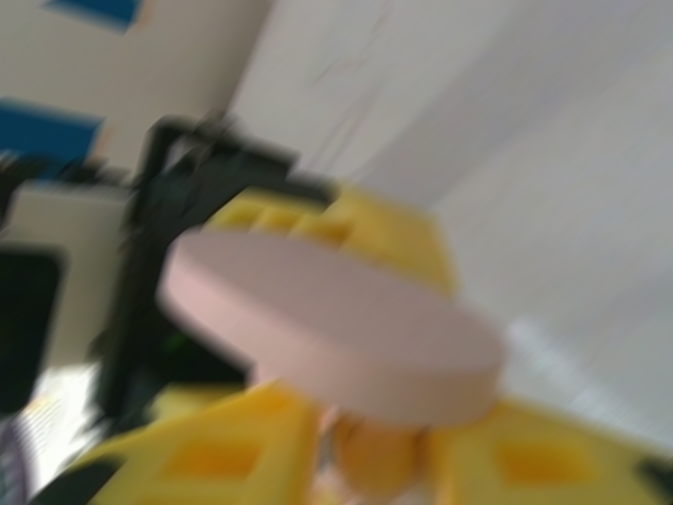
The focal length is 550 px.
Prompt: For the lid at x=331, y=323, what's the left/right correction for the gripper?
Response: 0.6 cm to the left

